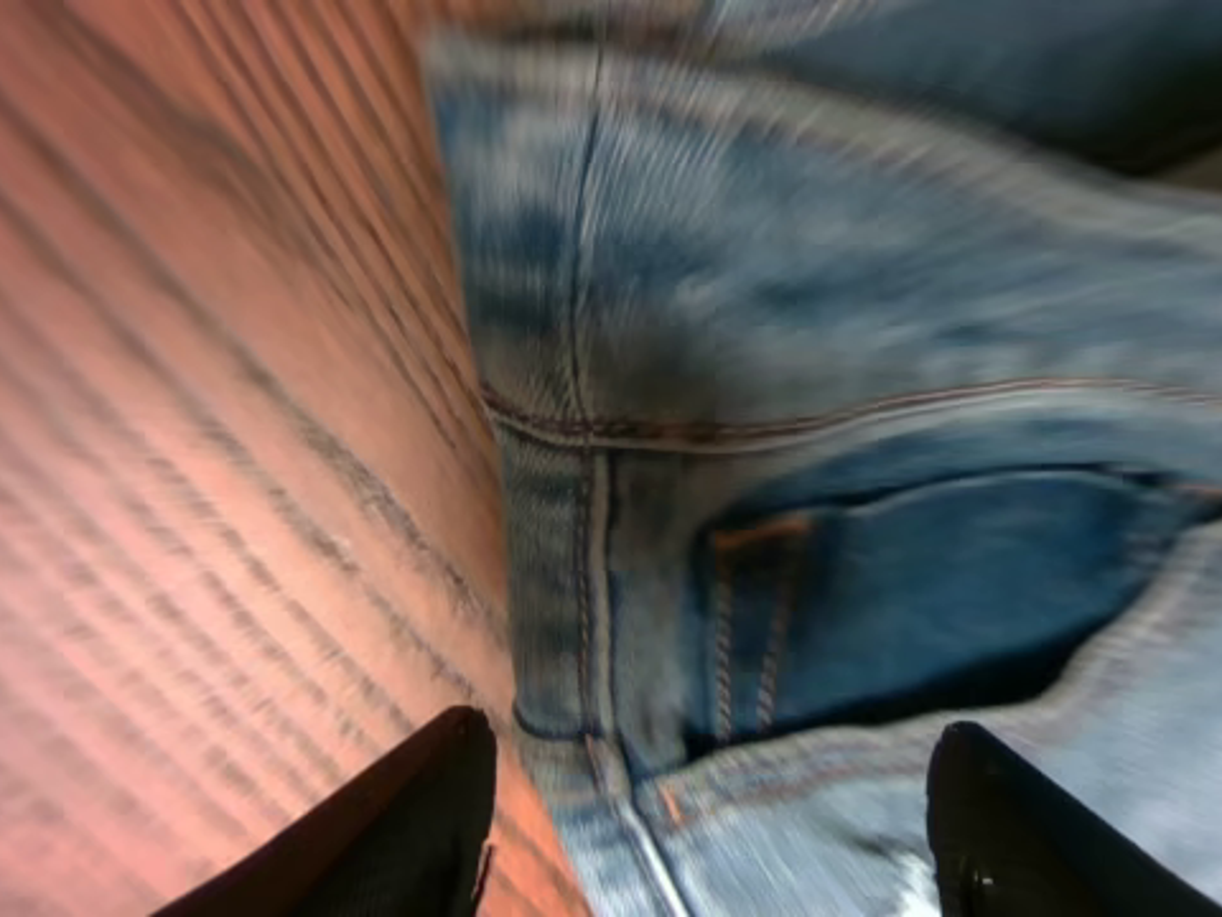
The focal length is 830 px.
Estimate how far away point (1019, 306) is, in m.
0.11
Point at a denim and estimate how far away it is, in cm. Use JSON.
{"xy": [1006, 441], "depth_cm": 11.1}
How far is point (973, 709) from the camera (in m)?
0.13
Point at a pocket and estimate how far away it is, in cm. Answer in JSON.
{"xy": [905, 602], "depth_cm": 11.8}
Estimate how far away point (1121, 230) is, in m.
0.10
